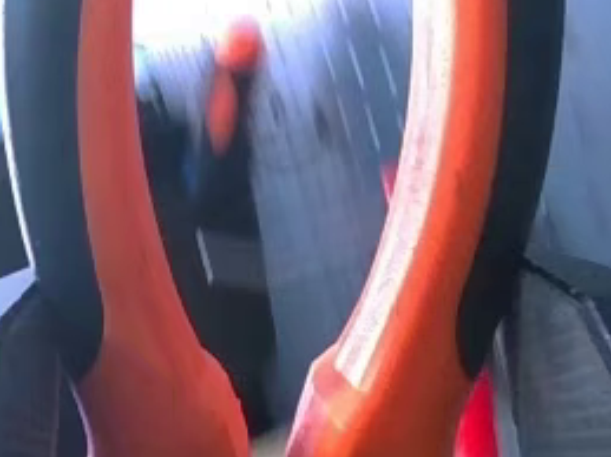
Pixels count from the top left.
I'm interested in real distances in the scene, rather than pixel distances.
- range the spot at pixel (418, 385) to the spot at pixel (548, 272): 16 mm.
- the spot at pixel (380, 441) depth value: 90 mm.
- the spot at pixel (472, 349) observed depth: 90 mm.
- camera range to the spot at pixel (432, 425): 91 mm.
